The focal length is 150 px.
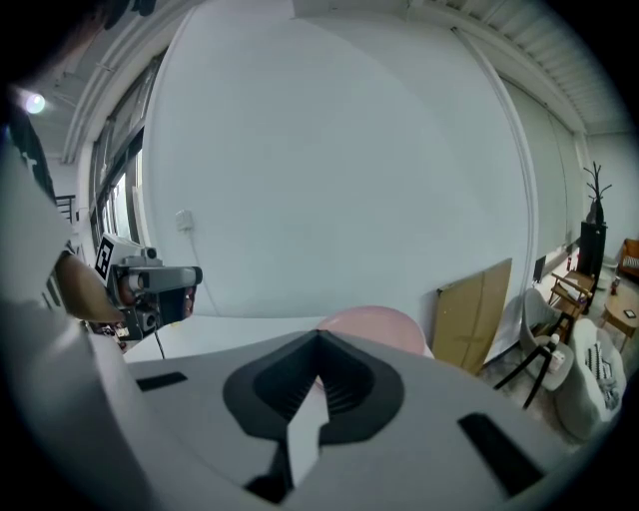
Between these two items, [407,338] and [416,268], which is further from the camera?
[416,268]

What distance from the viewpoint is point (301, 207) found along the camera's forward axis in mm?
534

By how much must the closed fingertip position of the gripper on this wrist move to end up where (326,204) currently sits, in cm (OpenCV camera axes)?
(3.1, -23.5, 41.8)

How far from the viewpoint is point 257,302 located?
0.637 meters

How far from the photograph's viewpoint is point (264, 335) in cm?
43.6

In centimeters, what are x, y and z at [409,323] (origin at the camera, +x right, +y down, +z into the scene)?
(22.0, 17.0, 32.0)

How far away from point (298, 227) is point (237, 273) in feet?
1.141

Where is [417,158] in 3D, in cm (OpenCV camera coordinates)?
(37.2, -36.9, 45.8)

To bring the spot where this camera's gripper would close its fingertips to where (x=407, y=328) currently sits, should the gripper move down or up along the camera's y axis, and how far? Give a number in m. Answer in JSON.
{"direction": "down", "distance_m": 0.126}

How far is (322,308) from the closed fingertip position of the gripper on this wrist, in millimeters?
540

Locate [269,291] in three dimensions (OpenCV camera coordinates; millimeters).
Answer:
(-220, 160, 619)

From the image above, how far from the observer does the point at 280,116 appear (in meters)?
0.456

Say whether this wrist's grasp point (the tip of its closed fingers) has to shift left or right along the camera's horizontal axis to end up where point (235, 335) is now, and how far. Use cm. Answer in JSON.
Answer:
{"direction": "left", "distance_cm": 29.3}

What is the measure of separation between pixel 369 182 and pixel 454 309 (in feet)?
2.196

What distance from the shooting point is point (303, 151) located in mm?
487

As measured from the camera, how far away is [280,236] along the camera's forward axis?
0.563 m

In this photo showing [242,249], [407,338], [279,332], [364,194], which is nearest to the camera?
[407,338]

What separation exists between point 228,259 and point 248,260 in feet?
0.342

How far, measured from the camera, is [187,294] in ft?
0.578

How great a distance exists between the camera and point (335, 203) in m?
0.522

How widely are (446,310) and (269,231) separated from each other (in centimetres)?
82.7

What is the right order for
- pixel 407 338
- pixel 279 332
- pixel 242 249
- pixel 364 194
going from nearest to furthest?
pixel 407 338
pixel 279 332
pixel 364 194
pixel 242 249

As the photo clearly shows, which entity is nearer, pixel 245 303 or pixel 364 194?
pixel 364 194

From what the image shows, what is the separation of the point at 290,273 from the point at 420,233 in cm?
54.1

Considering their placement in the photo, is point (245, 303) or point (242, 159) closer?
point (242, 159)

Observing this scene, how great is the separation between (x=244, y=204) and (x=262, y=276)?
0.307 m

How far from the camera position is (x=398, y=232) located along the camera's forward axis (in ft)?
1.724
